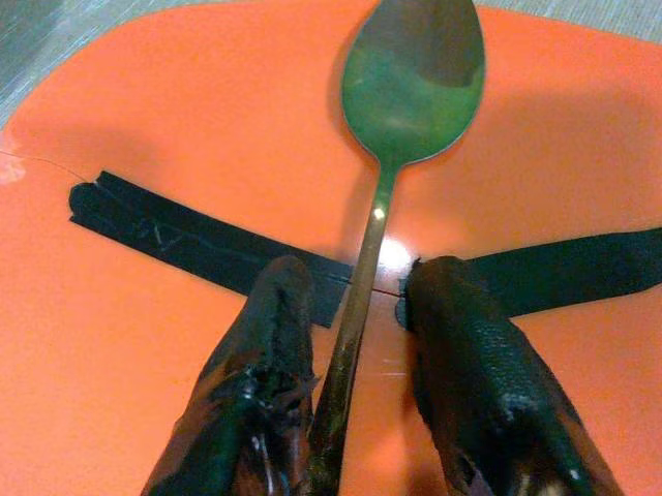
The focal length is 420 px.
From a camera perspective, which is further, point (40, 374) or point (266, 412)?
point (40, 374)

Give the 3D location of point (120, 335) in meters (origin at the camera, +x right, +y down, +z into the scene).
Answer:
(-0.055, 0.024, 0.108)

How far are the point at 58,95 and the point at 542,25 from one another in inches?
6.06

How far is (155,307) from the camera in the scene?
11.0cm

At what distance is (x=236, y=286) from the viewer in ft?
0.36

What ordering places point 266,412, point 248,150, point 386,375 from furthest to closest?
point 248,150, point 386,375, point 266,412

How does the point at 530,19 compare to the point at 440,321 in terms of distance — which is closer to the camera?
the point at 440,321

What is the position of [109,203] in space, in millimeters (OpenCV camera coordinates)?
(-65, -12, 122)

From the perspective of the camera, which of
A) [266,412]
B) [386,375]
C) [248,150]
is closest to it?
[266,412]

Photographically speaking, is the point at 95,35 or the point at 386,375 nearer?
the point at 386,375

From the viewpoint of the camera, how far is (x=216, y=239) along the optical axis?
11.5 centimetres

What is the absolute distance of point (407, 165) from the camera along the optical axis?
4.55 inches

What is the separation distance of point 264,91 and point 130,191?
0.164ft

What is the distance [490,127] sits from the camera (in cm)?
11.8

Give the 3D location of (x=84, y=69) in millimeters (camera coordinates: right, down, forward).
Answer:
(-82, -57, 138)

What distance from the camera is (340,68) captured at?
0.13 meters

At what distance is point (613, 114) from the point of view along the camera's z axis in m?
0.12

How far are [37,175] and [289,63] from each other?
0.08 meters

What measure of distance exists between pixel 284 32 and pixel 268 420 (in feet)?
0.39

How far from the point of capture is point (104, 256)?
0.383 feet

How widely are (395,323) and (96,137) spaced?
4.16 inches

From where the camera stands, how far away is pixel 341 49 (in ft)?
0.42

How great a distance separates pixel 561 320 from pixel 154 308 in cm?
10.3
